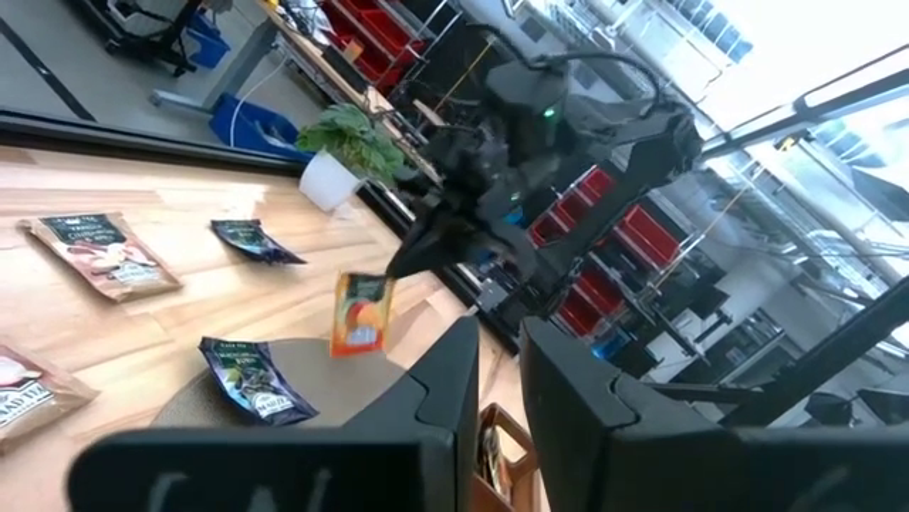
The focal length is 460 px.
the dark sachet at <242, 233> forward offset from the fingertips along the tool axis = 32 cm.
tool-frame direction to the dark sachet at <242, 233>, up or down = Down.
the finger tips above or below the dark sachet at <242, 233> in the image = Below.
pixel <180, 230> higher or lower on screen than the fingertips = Higher.
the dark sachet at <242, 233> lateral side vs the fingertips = Left.
